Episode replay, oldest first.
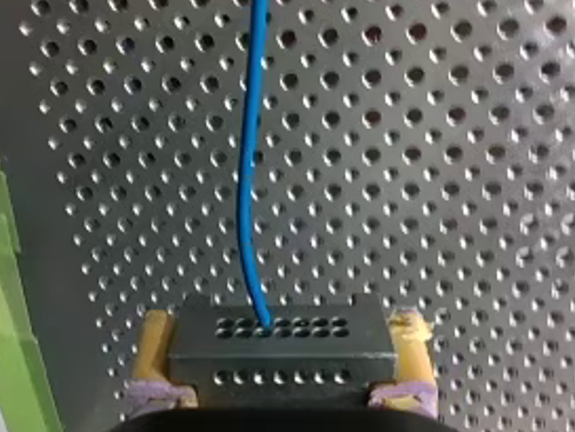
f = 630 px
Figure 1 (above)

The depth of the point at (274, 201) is 0.341m.
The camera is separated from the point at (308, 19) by 0.300m.
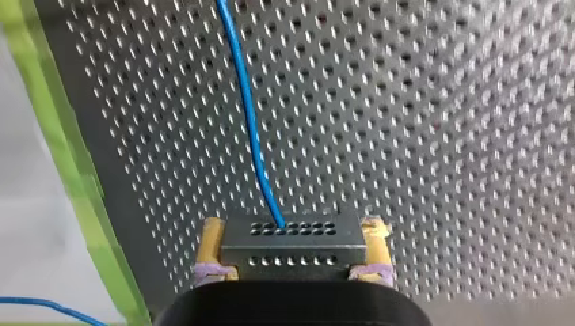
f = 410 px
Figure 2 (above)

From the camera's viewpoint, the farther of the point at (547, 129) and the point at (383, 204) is the point at (383, 204).
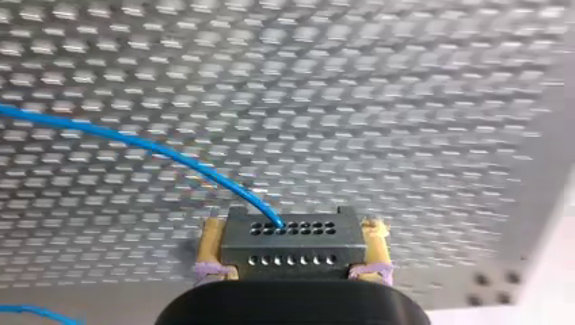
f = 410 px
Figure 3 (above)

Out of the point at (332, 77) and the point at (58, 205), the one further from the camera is the point at (58, 205).
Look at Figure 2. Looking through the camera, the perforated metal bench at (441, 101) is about 0.325m away.
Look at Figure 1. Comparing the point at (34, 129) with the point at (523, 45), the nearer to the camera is the point at (523, 45).
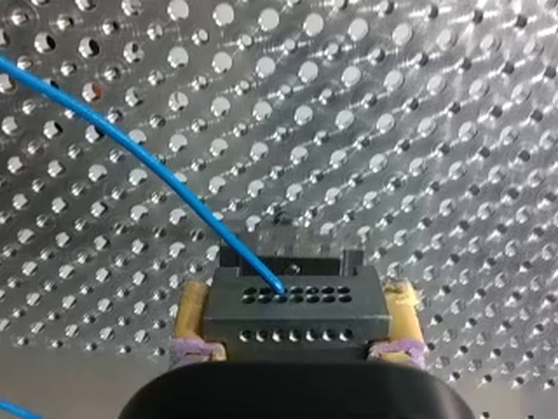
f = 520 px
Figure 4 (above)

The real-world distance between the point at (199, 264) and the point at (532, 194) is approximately 0.211m.
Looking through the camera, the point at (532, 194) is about 0.319m away.
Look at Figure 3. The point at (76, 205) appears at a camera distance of 0.304m.
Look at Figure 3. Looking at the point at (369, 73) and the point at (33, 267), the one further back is the point at (33, 267).
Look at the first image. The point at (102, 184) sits 0.350m from the camera.
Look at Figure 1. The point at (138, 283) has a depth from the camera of 0.380m.
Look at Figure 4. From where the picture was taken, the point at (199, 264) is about 0.337m away.
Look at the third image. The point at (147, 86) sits 0.243m from the camera.
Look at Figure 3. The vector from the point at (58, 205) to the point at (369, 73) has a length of 0.243m.
